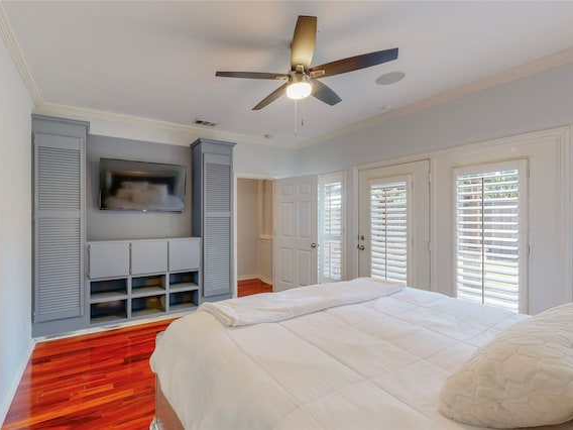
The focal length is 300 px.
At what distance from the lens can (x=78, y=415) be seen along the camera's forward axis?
6.56ft

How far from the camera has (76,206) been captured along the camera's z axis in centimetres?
325

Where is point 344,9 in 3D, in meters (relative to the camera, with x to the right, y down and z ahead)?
(0.36, -1.27, 1.84)

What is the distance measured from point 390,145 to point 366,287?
215cm

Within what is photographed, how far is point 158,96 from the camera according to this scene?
314cm

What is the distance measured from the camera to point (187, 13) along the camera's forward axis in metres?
1.89

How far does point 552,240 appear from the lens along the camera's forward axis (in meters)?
2.43

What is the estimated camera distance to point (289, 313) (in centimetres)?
163

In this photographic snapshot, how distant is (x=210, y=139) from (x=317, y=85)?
2228mm

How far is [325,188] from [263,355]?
3648 millimetres

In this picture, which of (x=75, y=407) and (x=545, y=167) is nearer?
(x=75, y=407)

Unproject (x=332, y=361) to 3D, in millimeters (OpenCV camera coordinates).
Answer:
(175, 560, 1136)

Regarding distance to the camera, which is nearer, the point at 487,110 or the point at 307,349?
the point at 307,349

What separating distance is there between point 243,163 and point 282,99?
1.69m

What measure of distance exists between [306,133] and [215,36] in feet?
8.52

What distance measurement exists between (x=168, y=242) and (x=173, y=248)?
0.31ft

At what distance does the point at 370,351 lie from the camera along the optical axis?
4.01 ft

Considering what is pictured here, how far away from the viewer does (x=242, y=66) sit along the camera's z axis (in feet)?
8.31

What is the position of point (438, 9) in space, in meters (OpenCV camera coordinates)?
(0.94, -1.27, 1.85)

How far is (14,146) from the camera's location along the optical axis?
2350 mm

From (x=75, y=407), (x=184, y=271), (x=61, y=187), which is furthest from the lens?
(x=184, y=271)

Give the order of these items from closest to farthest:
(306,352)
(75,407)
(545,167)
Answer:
(306,352) < (75,407) < (545,167)

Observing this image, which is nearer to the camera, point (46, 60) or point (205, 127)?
point (46, 60)
